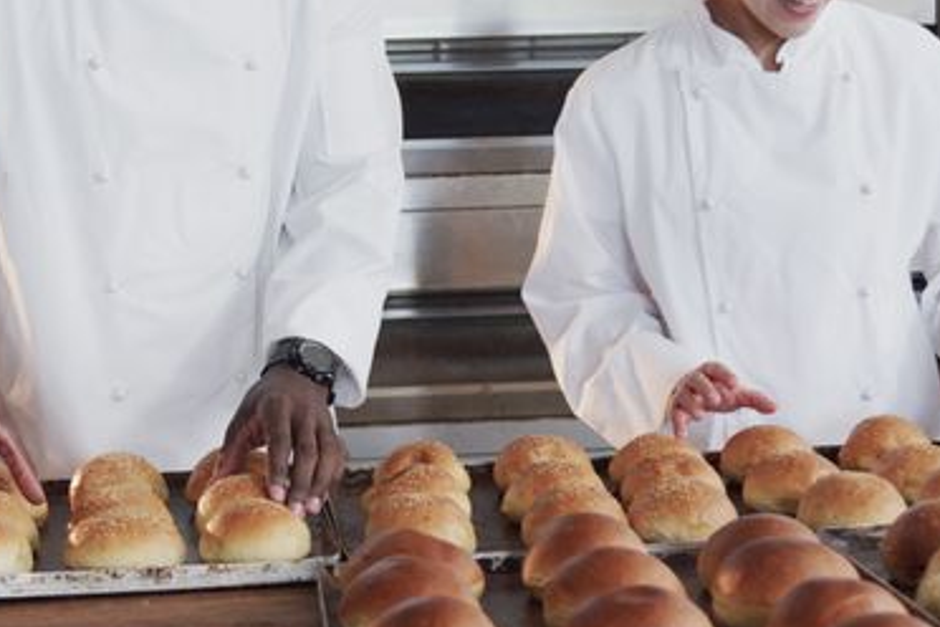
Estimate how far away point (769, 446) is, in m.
2.336
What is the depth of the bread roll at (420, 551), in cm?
181.4
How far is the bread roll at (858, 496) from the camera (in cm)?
204.4
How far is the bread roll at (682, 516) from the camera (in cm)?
202.9
